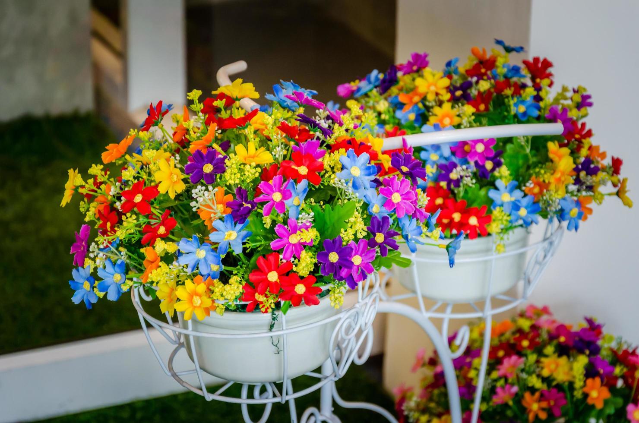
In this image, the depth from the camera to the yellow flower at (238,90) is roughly 104.9 cm.
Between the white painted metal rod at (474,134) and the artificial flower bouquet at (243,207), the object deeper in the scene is the white painted metal rod.
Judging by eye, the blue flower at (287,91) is 105.7 cm from the camera.
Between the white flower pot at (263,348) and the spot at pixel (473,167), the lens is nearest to the white flower pot at (263,348).
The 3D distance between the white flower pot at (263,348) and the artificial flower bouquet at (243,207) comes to 16.8 cm.
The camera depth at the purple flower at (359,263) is 96.1 cm.
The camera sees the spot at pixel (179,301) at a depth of 97.2 cm.
